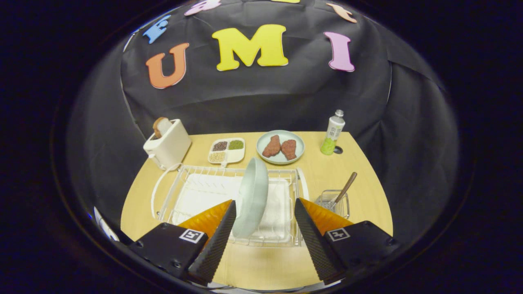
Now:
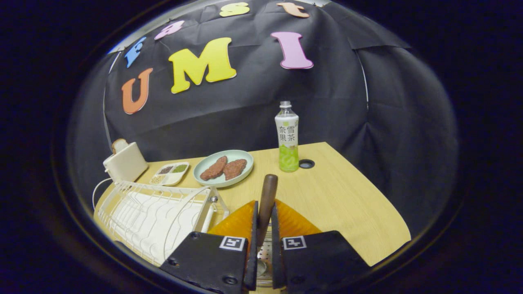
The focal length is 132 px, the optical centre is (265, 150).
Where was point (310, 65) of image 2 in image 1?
[352, 69]
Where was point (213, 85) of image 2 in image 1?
[263, 69]
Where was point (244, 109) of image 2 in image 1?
[291, 95]
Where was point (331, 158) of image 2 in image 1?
[352, 147]
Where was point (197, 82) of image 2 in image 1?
[248, 64]
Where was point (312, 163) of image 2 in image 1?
[341, 150]
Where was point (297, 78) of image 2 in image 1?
[338, 76]
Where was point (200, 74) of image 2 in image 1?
[252, 56]
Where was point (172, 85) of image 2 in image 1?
[218, 62]
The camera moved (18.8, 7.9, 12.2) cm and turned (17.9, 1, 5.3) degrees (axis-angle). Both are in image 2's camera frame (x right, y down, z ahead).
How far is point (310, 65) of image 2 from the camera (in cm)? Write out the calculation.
In image 1: (352, 69)
Lens distortion: too large to triangulate
Depth: about 44.6 cm
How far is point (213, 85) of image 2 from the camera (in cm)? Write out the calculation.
In image 1: (263, 69)
Lens distortion: too large to triangulate
Depth: about 48.2 cm
